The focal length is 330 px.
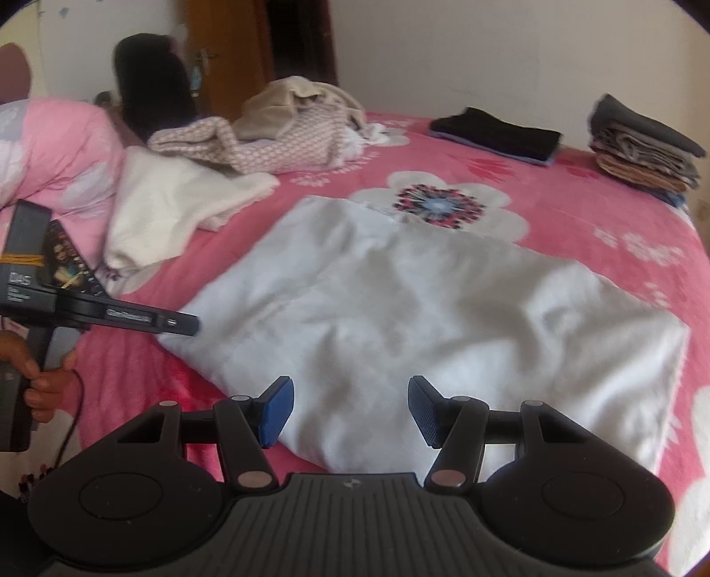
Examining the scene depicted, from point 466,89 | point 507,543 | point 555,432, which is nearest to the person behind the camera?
point 507,543

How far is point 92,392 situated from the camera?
0.806 ft

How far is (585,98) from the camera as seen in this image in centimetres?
96.6

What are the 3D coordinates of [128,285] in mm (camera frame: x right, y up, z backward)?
(-300, 28, -367)

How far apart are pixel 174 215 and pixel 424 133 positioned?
605mm

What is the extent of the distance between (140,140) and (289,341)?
0.795 metres

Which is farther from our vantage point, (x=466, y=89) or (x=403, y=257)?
(x=466, y=89)

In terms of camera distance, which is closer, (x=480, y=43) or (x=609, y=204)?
(x=609, y=204)

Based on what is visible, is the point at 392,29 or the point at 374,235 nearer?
the point at 374,235

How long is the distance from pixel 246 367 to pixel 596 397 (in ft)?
0.832

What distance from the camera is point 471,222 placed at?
1.291ft

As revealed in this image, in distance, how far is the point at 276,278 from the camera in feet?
1.029

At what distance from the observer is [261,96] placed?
519 millimetres

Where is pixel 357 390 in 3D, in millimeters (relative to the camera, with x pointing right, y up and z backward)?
(2, -55, -213)

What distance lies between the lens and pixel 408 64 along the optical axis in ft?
4.616

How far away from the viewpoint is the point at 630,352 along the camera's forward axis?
191 mm

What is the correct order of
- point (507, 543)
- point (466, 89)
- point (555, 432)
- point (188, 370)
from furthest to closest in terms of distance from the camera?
point (466, 89) → point (188, 370) → point (555, 432) → point (507, 543)

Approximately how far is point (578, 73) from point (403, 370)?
157.2 centimetres

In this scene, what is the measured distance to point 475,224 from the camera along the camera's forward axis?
39.0cm

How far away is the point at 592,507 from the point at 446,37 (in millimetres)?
1821

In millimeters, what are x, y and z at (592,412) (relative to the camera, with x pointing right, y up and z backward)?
(161, -72, -174)

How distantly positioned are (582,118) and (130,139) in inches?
66.51

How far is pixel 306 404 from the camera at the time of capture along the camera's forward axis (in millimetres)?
215
